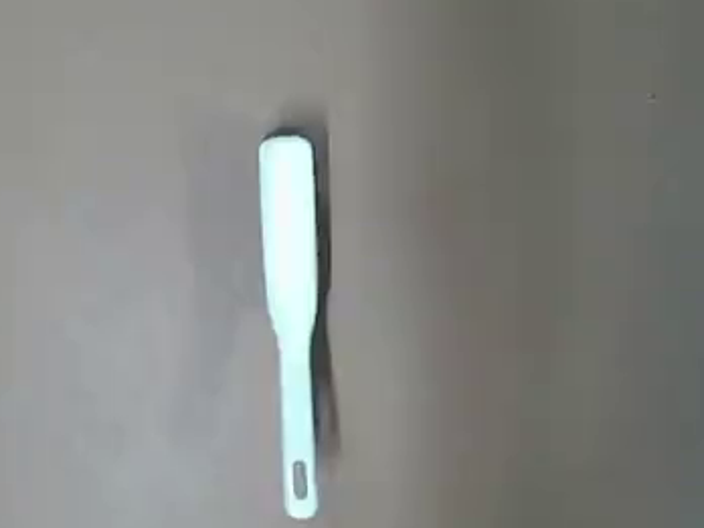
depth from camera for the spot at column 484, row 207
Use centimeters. Somewhere near 62.9 centimeters.
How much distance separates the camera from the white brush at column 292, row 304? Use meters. The depth is 0.579 meters.
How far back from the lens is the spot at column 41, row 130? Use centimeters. That's 60.3 centimeters.
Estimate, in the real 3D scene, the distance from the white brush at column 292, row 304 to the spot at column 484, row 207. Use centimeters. Approximately 17.2 centimeters.
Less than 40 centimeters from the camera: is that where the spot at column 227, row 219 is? no
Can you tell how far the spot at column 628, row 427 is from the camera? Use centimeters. Estimated at 65.2 centimeters.
